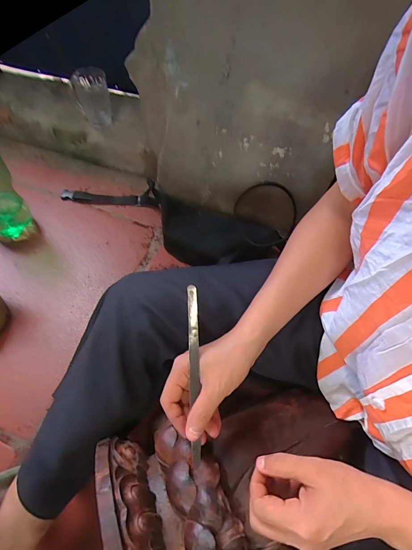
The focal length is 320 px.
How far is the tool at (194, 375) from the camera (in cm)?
34.0
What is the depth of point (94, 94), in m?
0.751
